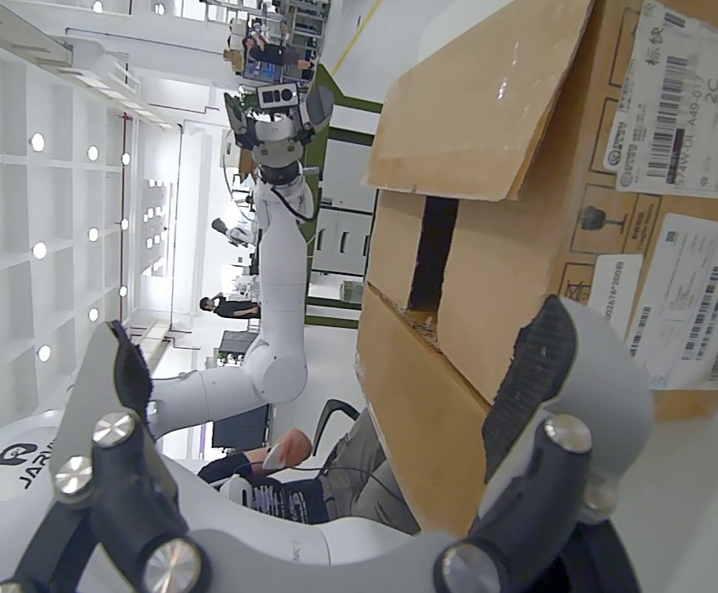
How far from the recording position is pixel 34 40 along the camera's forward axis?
426.0 centimetres

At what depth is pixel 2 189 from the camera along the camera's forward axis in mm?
4595

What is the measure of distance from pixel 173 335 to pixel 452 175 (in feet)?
24.905

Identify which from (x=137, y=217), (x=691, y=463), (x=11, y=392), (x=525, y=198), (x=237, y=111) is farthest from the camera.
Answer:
(x=137, y=217)

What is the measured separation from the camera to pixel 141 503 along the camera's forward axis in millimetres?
66

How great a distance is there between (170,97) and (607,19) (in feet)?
26.612

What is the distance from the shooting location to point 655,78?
182 mm

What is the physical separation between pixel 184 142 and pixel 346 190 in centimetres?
588.6

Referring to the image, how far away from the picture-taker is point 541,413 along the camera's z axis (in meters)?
0.083

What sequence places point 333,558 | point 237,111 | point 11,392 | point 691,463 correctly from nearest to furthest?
point 691,463 < point 333,558 < point 237,111 < point 11,392

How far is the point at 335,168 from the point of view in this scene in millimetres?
2086

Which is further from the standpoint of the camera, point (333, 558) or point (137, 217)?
point (137, 217)

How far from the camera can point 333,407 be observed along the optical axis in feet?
4.208

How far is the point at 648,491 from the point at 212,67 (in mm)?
7071

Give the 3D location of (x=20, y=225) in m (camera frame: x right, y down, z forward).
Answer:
(-4.592, -0.958, 4.915)

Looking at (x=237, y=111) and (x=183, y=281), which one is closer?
(x=237, y=111)

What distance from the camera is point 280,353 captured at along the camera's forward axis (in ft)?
2.260

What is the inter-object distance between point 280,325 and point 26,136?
6.400m

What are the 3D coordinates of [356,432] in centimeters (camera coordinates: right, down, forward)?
(-1.5, 38.0, 108.6)

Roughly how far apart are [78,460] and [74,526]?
13 mm

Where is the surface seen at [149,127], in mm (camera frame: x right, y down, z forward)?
(-3829, -3048, 6851)

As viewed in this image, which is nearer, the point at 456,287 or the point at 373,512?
the point at 456,287

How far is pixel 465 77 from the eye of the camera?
0.892ft
